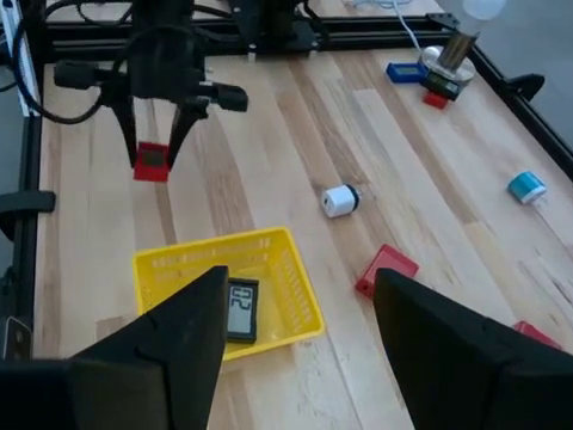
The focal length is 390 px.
In this picture, how far from the camera is the point at 0,137? Around 60.7 in.
Determine whether the point at 447,136 is positioned at a distance of less than 9.8 in from the camera. (Y/N) N
I'd like the distance from the camera to the point at 256,151. Roughly 20.5 in.
What's the camera depth reading for the point at 186,184? I'd estimate 18.5 in.
From the camera's viewpoint, is the point at 227,169 closer in than the point at 205,320? (Y/N) N
Taking 6 in as the threshold, is the point at 365,369 beyond it from the camera? (Y/N) Y
